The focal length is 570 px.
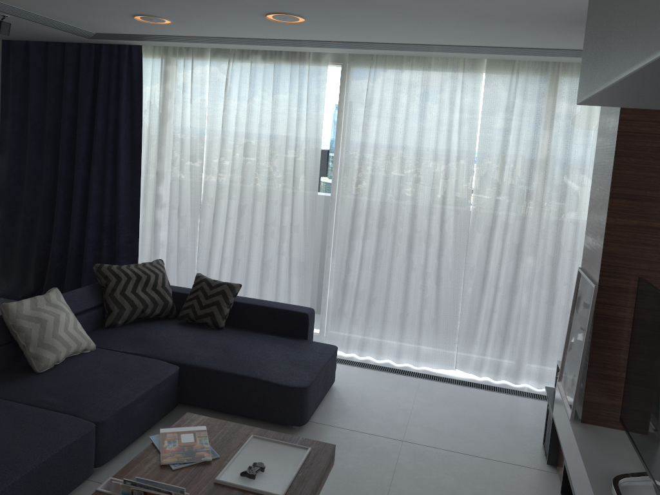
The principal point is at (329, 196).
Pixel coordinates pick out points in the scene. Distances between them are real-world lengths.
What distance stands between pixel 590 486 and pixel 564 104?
114 inches

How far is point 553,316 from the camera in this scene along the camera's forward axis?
4.45m

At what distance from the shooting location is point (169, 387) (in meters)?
3.52

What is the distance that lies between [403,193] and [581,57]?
166 centimetres

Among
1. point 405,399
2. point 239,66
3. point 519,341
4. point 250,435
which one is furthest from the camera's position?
point 239,66

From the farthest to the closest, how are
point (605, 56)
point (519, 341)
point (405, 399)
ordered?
point (519, 341) → point (405, 399) → point (605, 56)

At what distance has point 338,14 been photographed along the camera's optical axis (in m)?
3.35

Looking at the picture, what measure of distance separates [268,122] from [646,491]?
12.5 ft

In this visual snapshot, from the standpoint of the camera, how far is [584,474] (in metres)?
2.41

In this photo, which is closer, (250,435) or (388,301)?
(250,435)

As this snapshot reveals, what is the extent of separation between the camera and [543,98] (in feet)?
14.3

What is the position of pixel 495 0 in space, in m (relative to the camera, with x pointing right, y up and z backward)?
(0.81, 0.96, -2.78)

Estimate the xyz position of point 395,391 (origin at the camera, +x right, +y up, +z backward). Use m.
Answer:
(0.49, -1.46, -4.25)

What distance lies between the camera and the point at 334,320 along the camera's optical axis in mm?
4927

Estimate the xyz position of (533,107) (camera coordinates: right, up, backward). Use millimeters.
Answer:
(1582, 693, -4416)

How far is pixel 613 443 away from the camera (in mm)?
2664

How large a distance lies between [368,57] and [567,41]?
1.65m

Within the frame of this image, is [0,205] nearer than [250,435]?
No

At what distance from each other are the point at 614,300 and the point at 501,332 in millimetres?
1874

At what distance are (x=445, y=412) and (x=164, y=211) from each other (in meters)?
3.06

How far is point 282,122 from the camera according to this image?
503 cm

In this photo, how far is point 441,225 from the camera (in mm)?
4590

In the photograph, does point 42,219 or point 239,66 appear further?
point 42,219
